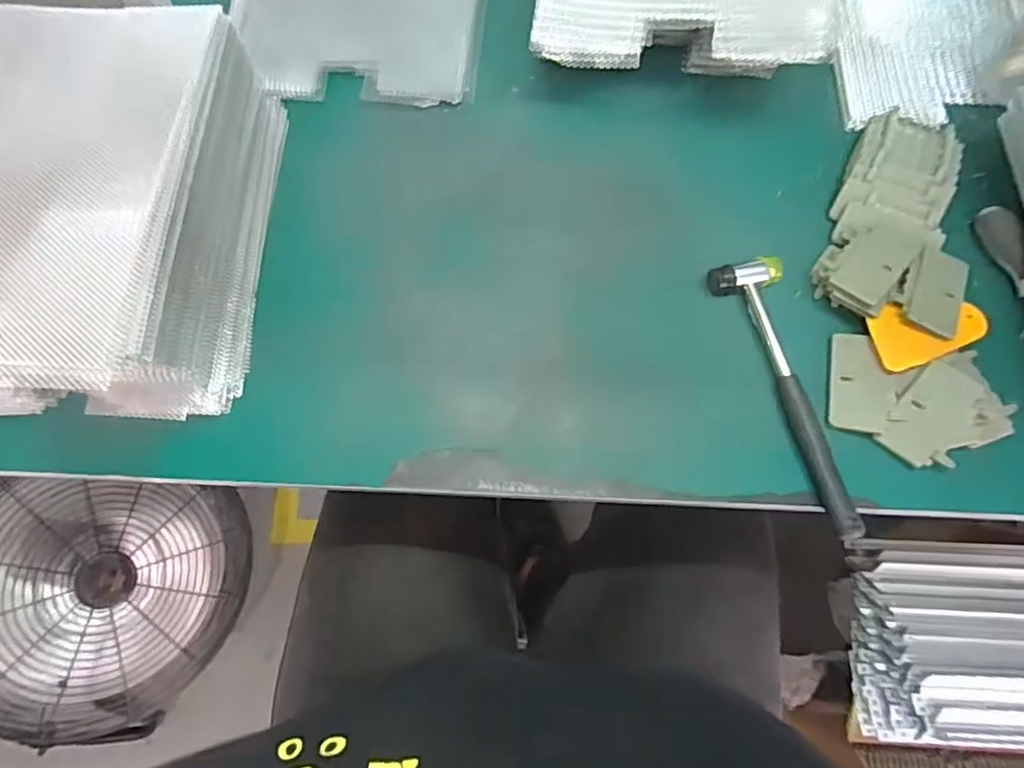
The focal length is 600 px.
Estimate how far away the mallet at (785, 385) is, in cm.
51.1
